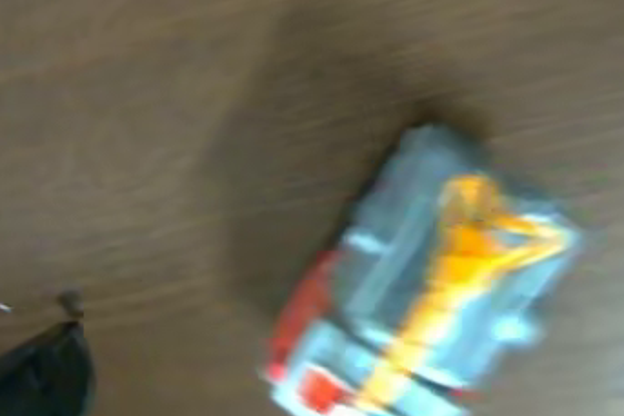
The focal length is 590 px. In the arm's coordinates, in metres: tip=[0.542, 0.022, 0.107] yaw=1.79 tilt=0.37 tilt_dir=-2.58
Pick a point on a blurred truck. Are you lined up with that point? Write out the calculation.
Blurred truck: at (421, 295)
Spot straight below the gripper: (401, 249)
Gap right in the picture: about 0.006 m
Gap up in the picture: about -0.012 m
Picture right, in the arm's axes = (cos(yaw), sin(yaw)) = (cos(1.79), sin(1.79)) = (-0.217, 0.976)
Picture up, in the arm's axes = (-sin(yaw), cos(yaw)) = (-0.976, -0.217)
Move = gap right * picture right + gap up * picture up = 0.006 * (-0.217, 0.976) + (-0.012) * (-0.976, -0.217) = (0.010, 0.008) m
Target = tip + move = (0.542, 0.022) + (0.010, 0.008) = (0.552, 0.030) m
Distance to move = sqrt(0.010^2 + 0.008^2) = 0.013 m
Lined up (within 0.02 m)? 0.013 < 0.02, so yes
